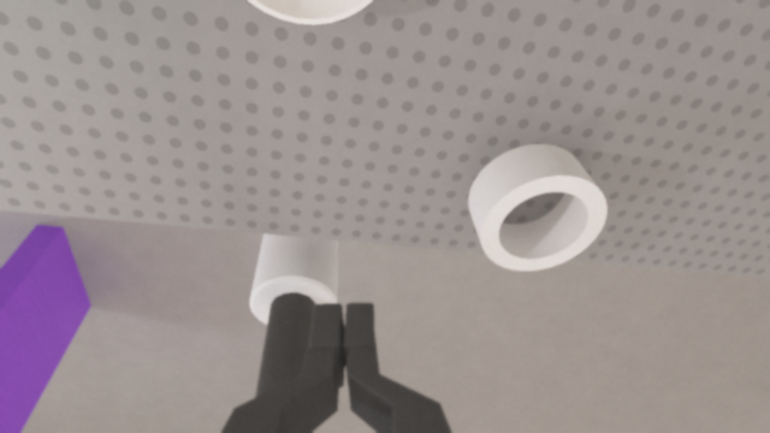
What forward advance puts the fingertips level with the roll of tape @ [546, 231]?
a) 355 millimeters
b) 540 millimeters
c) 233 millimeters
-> c
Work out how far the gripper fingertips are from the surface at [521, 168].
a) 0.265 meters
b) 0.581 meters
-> a
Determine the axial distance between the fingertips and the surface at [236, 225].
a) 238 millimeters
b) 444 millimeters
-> a
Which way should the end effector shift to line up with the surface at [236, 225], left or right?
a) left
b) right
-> a
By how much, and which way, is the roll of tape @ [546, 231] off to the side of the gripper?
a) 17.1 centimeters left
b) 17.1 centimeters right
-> b
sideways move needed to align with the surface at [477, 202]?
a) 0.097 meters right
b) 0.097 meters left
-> a
